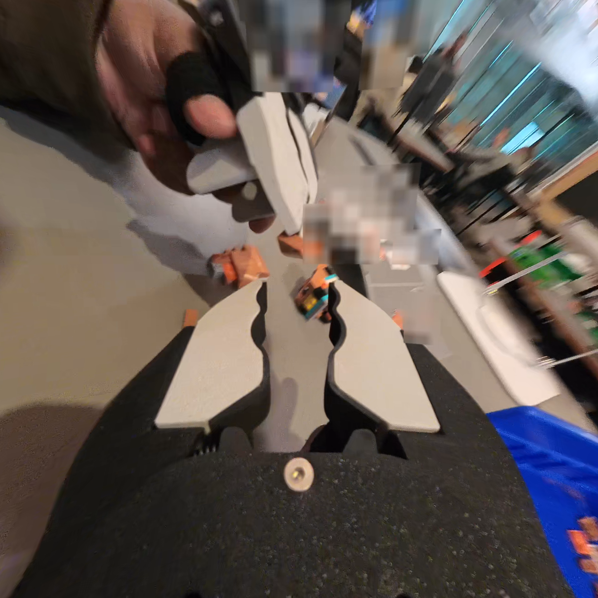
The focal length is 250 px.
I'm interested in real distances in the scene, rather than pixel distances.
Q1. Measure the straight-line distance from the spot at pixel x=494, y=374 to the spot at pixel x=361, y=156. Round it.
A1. My estimate is 54 centimeters.

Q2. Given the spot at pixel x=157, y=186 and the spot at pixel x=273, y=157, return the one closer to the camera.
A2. The spot at pixel x=273, y=157 is nearer the lens.

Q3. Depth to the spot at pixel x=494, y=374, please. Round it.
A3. 34 centimeters.

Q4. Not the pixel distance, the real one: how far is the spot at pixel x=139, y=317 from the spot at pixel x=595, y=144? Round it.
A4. Estimated: 715 centimeters.

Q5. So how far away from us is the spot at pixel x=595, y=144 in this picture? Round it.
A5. Roughly 430 centimeters from the viewpoint.

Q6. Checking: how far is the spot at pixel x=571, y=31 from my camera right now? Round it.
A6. It's roughly 409 centimeters from the lens.

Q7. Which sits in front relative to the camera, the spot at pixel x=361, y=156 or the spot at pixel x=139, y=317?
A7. Looks like the spot at pixel x=139, y=317.

